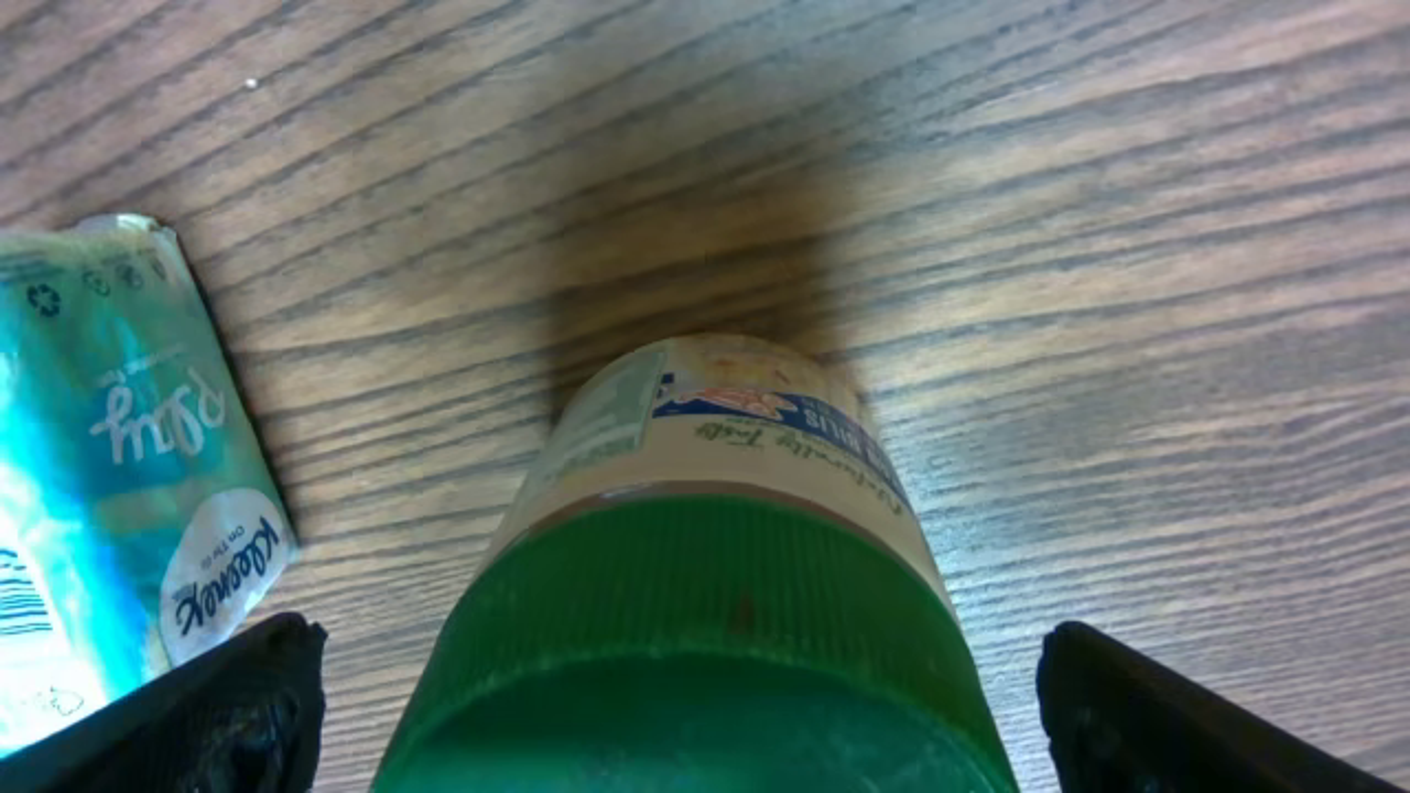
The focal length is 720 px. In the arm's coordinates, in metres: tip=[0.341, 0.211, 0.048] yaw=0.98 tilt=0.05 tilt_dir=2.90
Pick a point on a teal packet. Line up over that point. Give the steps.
Teal packet: pixel (148, 549)
Where the gripper would land: (704, 467)
Offset right in the image ≈ -0.087 m
Offset up in the image ≈ 0.003 m
Image right, in the arm's axes = (cos(yaw), sin(yaw)) = (cos(0.98), sin(0.98)) = (0.557, 0.830)
Image up, in the arm's axes = (-sin(yaw), cos(yaw)) = (-0.830, 0.557)
Move = offset right × image right + offset up × image up = -0.087 × (0.557, 0.830) + 0.003 × (-0.830, 0.557) = (-0.051, -0.071) m
Target = tip + move = (0.341, 0.211) + (-0.051, -0.071) = (0.290, 0.140) m
Length of the move = √((-0.051)² + (-0.071)²) = 0.087 m
Lined up before moving (within 0.02 m)? 0.087 ≥ 0.02, so no
